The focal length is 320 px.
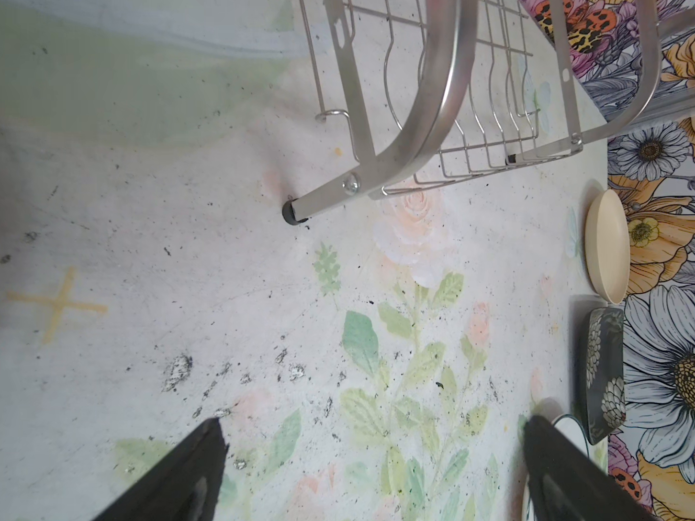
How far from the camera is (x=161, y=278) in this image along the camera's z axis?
0.180 m

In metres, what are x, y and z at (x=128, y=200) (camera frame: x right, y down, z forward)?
(-0.108, -0.028, 0.173)

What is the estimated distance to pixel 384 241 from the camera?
0.268 meters

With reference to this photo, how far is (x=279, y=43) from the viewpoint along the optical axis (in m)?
0.221

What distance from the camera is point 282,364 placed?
0.707 ft

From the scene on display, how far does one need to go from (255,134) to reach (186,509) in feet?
0.603

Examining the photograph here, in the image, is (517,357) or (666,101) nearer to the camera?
(517,357)

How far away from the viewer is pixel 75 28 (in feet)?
0.535

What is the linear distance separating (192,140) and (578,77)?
0.740 meters

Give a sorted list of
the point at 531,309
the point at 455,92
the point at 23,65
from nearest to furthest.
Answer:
1. the point at 455,92
2. the point at 23,65
3. the point at 531,309

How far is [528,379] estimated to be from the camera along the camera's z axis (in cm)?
40.1

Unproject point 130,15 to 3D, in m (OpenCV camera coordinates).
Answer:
(-0.111, -0.119, 0.175)

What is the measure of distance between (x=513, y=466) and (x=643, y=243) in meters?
0.562

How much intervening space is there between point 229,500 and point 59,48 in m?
0.233

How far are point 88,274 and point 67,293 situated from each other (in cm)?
1.1

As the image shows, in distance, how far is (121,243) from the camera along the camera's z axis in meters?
0.171

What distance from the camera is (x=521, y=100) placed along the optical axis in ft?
1.370

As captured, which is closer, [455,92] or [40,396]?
[455,92]

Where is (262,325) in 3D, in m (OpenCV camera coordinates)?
(-0.052, 0.037, 0.209)

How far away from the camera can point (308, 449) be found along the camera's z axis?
0.224 metres

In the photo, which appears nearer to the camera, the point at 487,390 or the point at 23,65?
the point at 23,65

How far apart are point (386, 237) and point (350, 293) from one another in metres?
0.056

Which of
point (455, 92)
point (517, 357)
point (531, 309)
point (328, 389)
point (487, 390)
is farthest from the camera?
point (531, 309)
